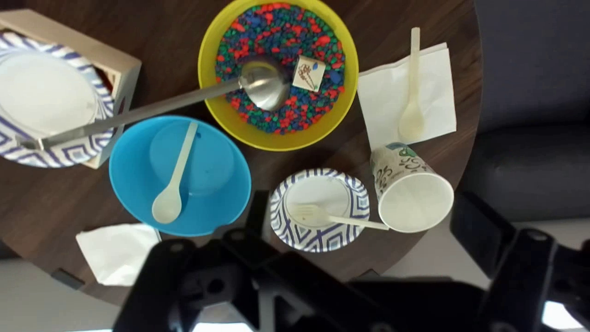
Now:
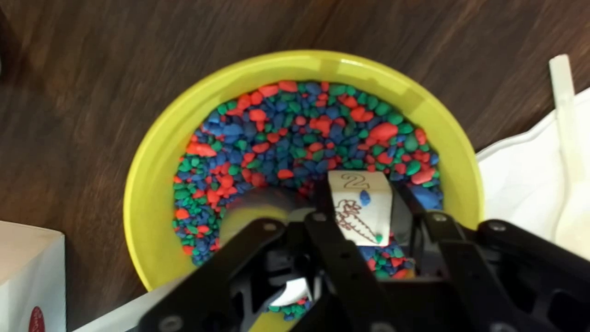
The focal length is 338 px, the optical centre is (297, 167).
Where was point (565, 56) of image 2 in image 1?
[418, 28]
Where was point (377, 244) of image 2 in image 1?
[313, 90]
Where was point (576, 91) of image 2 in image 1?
[421, 48]
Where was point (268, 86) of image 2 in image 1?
[277, 3]
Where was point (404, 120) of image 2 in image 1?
[333, 35]
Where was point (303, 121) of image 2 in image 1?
[289, 26]
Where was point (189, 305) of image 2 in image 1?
on the gripper
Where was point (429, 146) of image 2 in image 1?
[342, 51]
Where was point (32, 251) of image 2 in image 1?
[130, 63]
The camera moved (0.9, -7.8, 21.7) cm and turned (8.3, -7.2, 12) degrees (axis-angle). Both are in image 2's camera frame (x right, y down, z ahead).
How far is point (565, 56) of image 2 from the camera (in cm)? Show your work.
Same point in image 1: (418, 28)
Lens distortion: small
Without the rotation = (418, 28) rotated by (-8.3, 7.2, -12) degrees = (433, 51)
Parallax in x = 433 - 565 = -132 px
Pixels from centre = 433 - 297 = 136 px
Depth = (focal length * move right - pixels from centre * move ahead) / parallax = (338 * 0.9 - 136 * 21.7) / (-132) = (304.2 - 2951.2) / (-132) = -2647 / (-132) = 20.1 cm
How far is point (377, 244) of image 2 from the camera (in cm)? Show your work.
Same point in image 1: (313, 90)
Lens distortion: small
Without the rotation = (313, 90) rotated by (-8.3, 7.2, -12) degrees = (344, 133)
Parallax in y = 133 - 244 = -111 px
Pixels from centre = 133 - 167 = -34 px
Depth = (focal length * move down - pixels from centre * move ahead) / parallax = (338 * (-7.8) - (-34) * 21.7) / (-111) = (-2636.4 - (-737.8)) / (-111) = -1898.6 / (-111) = 17.1 cm
